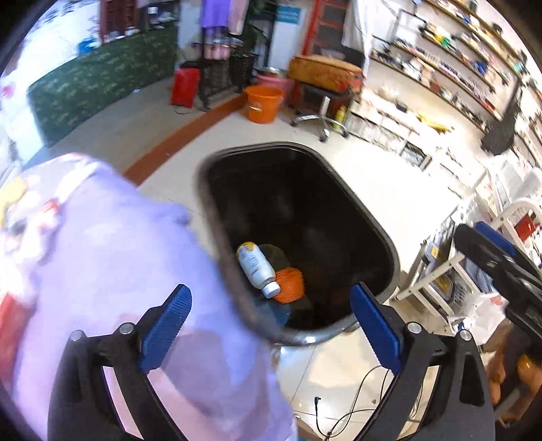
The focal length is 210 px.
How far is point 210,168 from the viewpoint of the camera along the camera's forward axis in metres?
0.295

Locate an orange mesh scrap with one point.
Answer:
(290, 284)

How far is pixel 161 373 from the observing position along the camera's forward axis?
95 mm

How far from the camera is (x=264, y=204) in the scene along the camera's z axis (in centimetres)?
42.0

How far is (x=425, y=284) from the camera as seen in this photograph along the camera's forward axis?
61.3 cm

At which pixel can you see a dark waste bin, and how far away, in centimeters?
(379, 234), 23.3 centimeters

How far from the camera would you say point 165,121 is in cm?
117.6

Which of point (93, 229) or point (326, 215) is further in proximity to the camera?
point (326, 215)

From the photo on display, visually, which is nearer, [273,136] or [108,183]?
[108,183]

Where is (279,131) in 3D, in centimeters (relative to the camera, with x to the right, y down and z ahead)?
(5.7, -73.5, 146.4)

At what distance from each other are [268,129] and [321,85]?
0.530 m

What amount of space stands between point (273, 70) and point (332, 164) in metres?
1.106

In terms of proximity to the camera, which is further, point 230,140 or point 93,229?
point 230,140

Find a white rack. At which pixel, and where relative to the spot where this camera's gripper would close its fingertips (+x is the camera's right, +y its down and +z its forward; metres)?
[443, 269], offset (0.603, 0.107, 0.403)

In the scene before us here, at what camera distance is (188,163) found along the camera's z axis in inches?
45.02

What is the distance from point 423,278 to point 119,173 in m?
1.493

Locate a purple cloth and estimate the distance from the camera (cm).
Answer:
(111,257), 13.2 cm

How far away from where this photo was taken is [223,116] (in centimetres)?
147.6

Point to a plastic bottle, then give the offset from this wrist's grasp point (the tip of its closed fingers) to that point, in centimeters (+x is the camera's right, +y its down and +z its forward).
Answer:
[254,268], offset (-3.5, 4.8, 29.8)

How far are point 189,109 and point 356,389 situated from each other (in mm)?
1931

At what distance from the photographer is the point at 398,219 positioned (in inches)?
44.06

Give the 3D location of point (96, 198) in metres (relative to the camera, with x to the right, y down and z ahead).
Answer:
(-0.190, -0.032, 0.164)
